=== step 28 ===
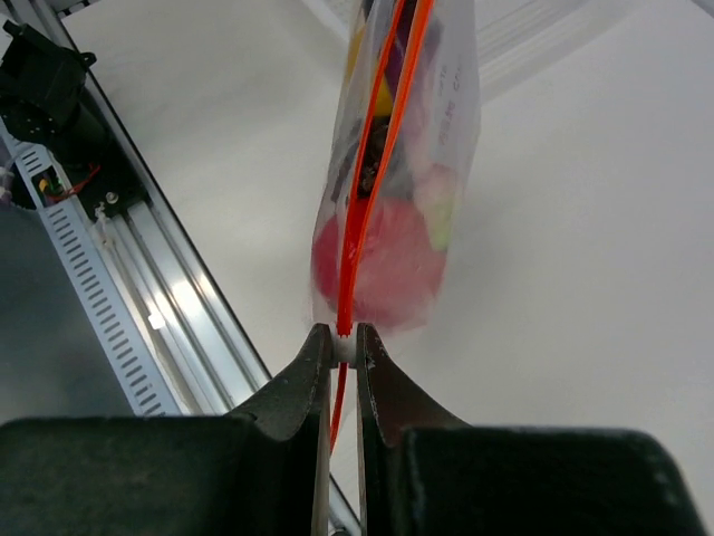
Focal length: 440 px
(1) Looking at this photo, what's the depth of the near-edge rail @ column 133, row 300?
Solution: approx. 46.7 centimetres
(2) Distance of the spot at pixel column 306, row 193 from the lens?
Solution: approx. 50.0 centimetres
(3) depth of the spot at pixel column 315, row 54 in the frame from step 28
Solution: approx. 56.3 centimetres
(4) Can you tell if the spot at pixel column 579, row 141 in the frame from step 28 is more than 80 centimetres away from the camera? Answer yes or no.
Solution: no
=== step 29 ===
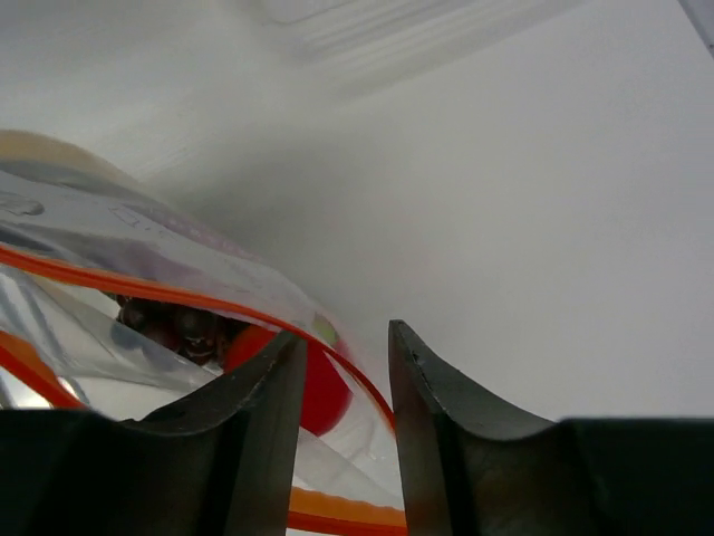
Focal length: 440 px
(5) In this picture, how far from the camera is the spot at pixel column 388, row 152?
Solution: approx. 40.1 centimetres
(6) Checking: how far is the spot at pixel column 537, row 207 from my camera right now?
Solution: approx. 41.8 centimetres
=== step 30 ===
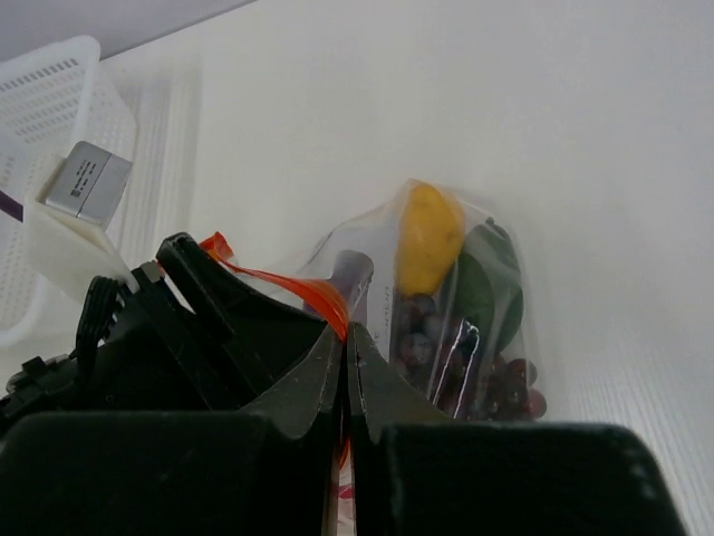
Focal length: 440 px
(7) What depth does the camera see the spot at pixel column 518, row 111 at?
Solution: approx. 39.9 centimetres
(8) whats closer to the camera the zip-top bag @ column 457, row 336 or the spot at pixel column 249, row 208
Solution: the zip-top bag @ column 457, row 336
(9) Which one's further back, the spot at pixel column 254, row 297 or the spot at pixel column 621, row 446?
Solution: the spot at pixel column 254, row 297
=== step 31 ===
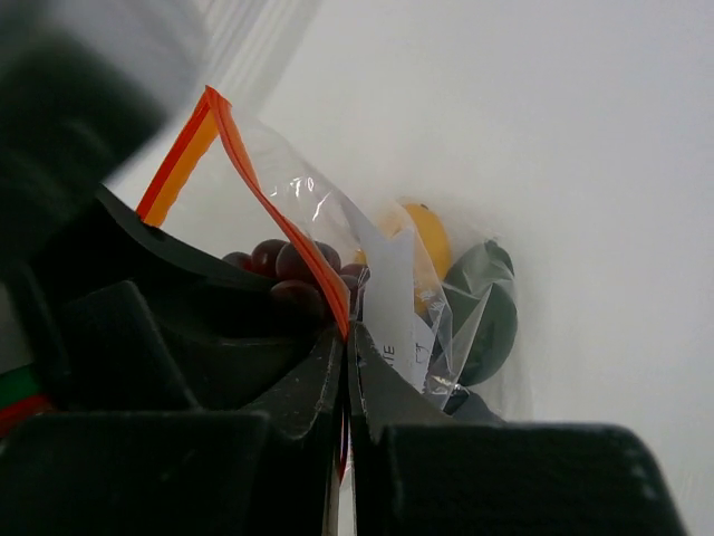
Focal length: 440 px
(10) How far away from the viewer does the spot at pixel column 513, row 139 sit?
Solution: approx. 35.6 centimetres
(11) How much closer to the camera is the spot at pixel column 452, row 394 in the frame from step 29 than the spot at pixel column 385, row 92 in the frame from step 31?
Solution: 28.2 centimetres
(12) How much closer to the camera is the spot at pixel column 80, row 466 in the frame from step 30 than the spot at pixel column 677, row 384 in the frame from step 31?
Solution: 27.9 centimetres
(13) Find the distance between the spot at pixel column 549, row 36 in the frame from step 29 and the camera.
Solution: approx. 44.7 centimetres
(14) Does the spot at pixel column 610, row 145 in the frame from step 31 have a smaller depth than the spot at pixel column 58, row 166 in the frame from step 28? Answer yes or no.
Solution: yes
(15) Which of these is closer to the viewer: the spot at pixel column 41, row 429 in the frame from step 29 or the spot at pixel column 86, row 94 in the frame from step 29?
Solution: the spot at pixel column 41, row 429 in the frame from step 29
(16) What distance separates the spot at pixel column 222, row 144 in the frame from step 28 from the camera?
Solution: approx. 52.6 centimetres
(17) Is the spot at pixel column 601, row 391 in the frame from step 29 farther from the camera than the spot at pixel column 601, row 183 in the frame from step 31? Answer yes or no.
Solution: yes
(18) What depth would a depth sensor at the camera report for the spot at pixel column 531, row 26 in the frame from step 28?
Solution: approx. 56.4 centimetres
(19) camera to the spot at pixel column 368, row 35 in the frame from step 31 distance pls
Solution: approx. 38.2 centimetres
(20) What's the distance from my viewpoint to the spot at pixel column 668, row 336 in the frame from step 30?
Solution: approx. 30.1 centimetres
